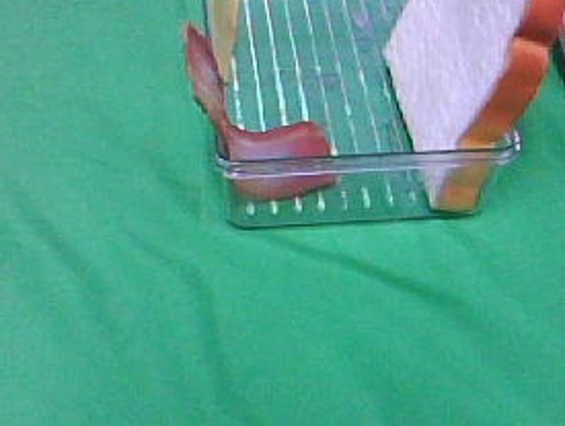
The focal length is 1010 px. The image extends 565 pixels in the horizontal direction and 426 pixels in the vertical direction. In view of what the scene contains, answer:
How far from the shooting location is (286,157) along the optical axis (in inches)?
17.06

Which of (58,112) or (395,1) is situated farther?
(395,1)

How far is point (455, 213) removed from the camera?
0.474 metres

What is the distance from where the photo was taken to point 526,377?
0.421 m

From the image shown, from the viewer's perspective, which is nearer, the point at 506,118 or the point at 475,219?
the point at 506,118

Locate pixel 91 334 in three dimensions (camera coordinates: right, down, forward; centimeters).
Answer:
(-7.9, 5.0, 42.4)

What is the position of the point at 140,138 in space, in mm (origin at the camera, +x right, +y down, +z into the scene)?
(-69, -36, 495)

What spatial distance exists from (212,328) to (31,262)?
8.6 cm

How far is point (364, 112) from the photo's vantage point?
1.681 feet

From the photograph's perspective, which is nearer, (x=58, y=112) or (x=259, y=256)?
(x=259, y=256)

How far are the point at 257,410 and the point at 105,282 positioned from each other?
0.089 m

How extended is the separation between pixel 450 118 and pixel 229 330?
136 mm

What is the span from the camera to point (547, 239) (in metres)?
0.468

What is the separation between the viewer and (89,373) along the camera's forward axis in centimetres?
41.2

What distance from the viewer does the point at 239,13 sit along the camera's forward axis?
0.558 m

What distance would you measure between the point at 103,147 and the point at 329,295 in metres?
0.136

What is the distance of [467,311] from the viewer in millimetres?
440

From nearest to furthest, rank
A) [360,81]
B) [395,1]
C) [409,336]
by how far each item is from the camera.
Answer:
[409,336] → [360,81] → [395,1]

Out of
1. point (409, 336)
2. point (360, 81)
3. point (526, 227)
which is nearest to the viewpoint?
point (409, 336)

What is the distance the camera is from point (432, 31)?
478mm

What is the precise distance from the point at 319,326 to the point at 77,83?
0.611 ft

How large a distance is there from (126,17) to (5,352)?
0.213 m

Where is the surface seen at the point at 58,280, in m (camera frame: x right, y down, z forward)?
(-0.096, 0.029, 0.439)
